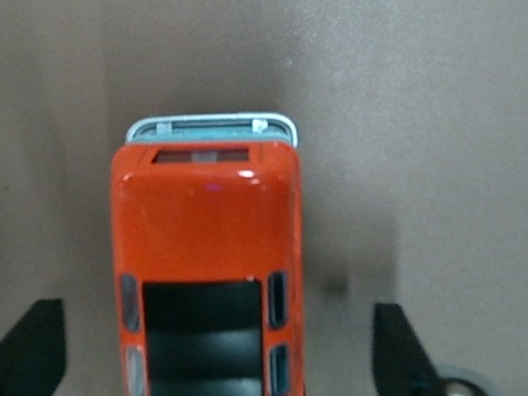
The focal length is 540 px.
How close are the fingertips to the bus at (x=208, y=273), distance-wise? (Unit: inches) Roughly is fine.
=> Approximately 2 in.
